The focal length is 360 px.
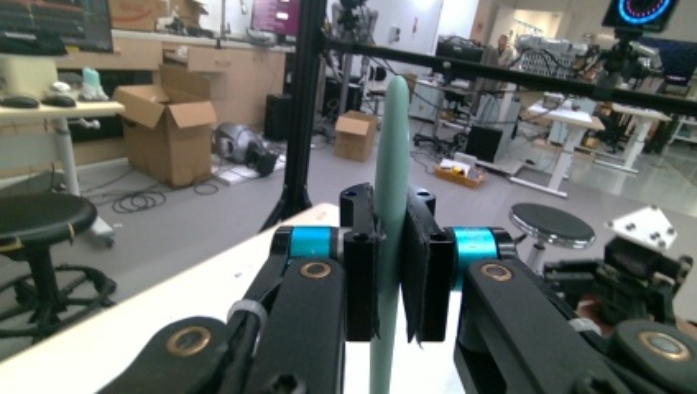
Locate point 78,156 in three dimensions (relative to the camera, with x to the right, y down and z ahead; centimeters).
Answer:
(-169.5, -24.9, 221.5)

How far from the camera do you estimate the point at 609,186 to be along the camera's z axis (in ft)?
11.624

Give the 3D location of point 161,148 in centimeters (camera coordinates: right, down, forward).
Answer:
(-111.0, -28.5, 211.1)

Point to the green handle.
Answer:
(393, 148)

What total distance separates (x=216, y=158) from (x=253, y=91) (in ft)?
2.916

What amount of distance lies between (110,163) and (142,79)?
60.9 cm

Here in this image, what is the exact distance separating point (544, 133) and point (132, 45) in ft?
15.912

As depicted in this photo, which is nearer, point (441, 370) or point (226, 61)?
point (441, 370)

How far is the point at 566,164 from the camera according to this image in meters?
3.094

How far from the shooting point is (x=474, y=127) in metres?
3.404

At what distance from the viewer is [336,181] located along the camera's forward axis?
2661 mm

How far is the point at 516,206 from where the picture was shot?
150.4 cm

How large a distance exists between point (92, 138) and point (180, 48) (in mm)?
837

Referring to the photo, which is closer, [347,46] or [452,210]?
[347,46]

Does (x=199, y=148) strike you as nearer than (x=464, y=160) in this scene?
Yes

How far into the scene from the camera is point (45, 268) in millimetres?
1045

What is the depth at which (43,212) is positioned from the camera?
3.279ft

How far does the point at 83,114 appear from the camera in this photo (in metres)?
1.291
